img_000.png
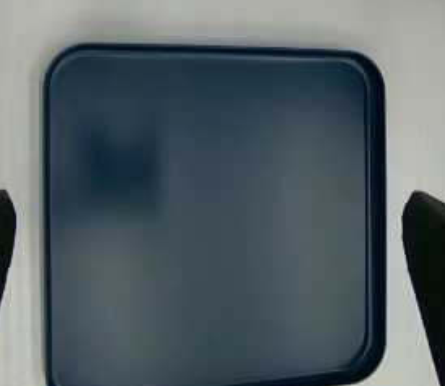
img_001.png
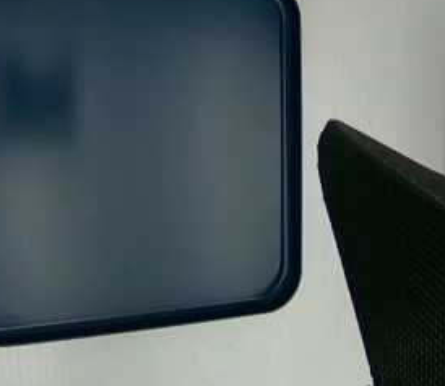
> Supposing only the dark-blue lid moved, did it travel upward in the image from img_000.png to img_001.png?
yes
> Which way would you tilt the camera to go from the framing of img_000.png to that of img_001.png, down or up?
down
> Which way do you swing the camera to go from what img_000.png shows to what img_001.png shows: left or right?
right
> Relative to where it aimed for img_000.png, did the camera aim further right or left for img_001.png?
right
